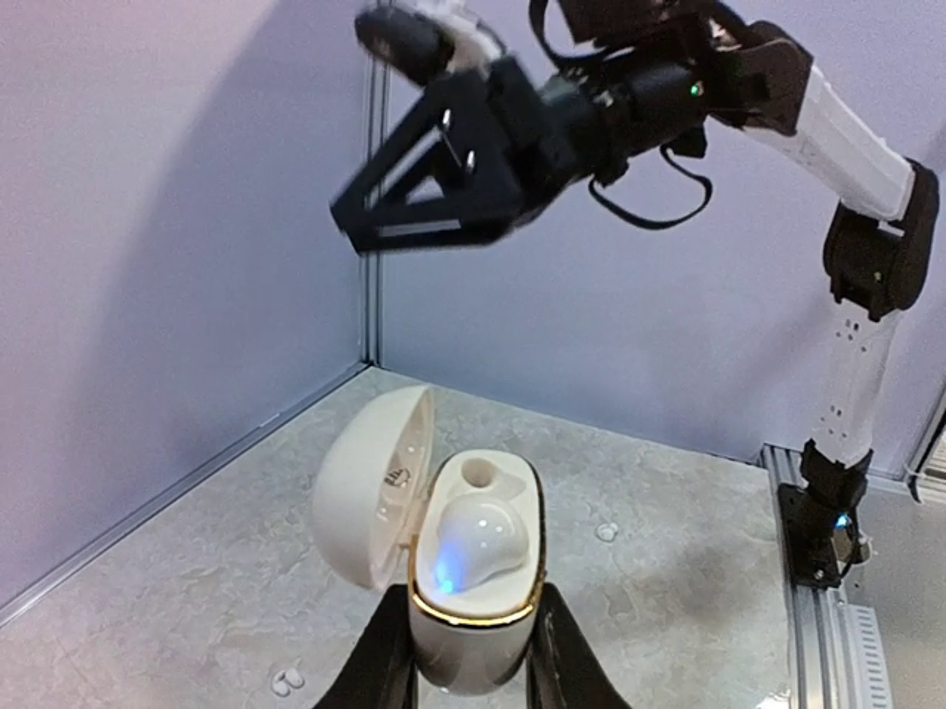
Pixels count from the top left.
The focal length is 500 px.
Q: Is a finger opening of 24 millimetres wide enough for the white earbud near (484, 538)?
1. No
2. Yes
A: 2
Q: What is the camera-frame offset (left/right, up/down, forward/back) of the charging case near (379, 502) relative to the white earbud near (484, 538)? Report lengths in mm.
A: 16 millimetres left, 5 millimetres up and 0 millimetres forward
